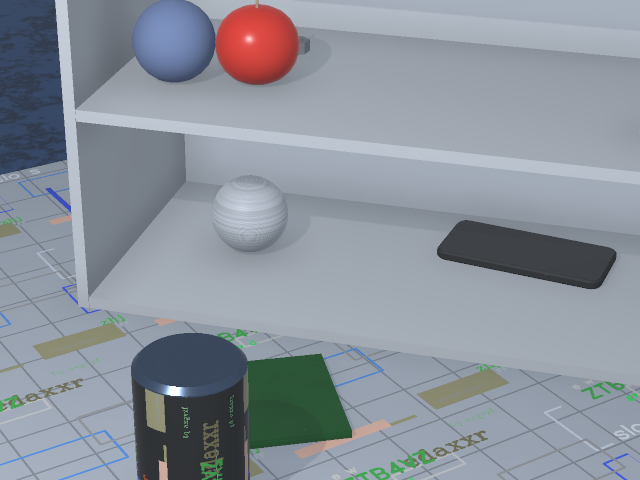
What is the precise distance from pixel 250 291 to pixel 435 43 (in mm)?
272

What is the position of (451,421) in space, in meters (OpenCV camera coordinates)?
(0.095, 0.132, 1.068)

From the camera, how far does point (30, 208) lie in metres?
1.38

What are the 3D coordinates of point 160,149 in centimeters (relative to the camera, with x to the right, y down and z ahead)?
(-14.5, -8.2, 133.3)

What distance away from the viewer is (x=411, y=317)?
1184 mm

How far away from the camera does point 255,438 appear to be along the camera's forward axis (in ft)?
3.40

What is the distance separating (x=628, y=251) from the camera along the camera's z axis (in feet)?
4.23

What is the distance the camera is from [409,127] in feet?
3.63

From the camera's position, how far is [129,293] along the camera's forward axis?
1.22 metres

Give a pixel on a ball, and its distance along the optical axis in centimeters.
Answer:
(249, 213), 124.2 centimeters

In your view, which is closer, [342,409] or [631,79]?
[342,409]

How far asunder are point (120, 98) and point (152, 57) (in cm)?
4.1

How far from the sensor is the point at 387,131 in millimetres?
1100

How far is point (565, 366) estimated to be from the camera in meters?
1.12

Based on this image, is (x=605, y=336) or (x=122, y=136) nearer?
(x=605, y=336)

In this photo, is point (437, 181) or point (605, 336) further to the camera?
point (437, 181)

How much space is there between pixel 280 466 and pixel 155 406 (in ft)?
0.46

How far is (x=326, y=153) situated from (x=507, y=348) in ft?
1.02
